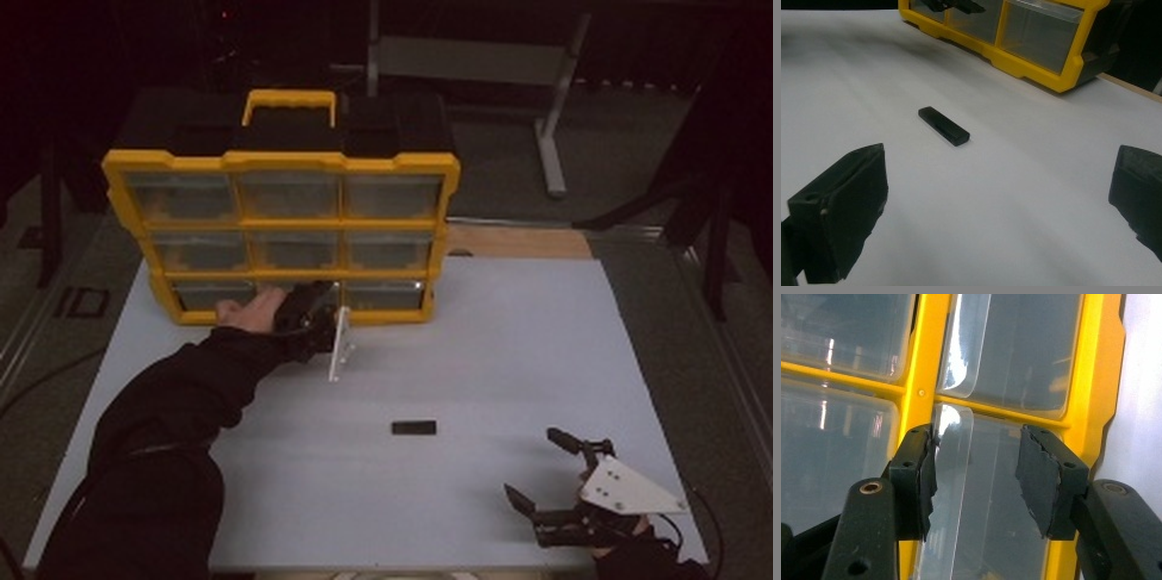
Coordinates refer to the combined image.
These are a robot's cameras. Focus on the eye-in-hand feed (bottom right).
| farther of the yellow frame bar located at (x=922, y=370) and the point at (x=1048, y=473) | the yellow frame bar located at (x=922, y=370) |
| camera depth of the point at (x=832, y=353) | 0.096 m |
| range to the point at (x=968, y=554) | 0.124 m |
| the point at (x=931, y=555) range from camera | 0.111 m |
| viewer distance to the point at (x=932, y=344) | 0.109 m |
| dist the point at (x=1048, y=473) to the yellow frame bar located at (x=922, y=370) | 0.065 m |
